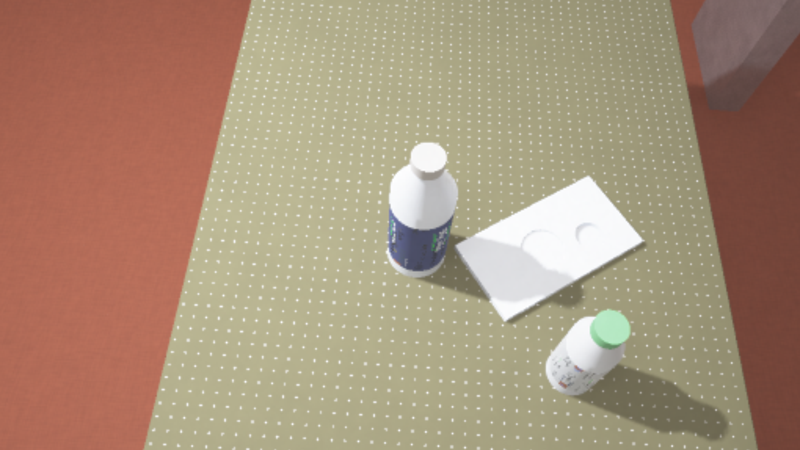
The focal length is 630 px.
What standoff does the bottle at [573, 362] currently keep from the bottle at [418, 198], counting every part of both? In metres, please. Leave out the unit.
0.146

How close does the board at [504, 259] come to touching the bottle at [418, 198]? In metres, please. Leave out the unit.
0.010

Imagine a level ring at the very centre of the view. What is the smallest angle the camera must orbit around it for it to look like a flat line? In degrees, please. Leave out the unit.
60

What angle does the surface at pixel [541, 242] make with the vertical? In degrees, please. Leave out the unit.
90

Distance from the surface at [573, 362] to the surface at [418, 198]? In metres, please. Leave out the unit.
0.200

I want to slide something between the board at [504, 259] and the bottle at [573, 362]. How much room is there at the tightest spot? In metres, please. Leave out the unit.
0.052

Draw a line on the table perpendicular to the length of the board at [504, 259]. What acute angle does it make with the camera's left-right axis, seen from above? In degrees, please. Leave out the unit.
56

